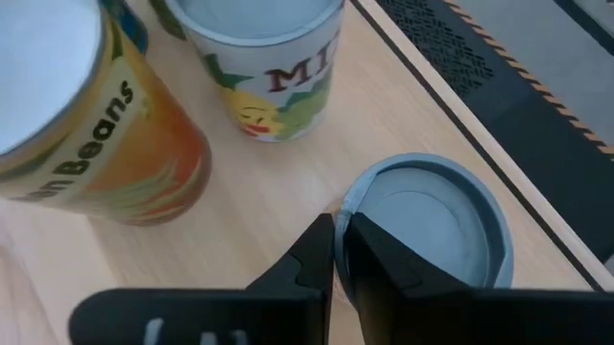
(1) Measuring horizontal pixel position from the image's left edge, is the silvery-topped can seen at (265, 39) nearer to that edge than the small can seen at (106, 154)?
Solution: no
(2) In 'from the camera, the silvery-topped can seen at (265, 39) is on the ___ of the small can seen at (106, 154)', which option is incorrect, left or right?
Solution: left
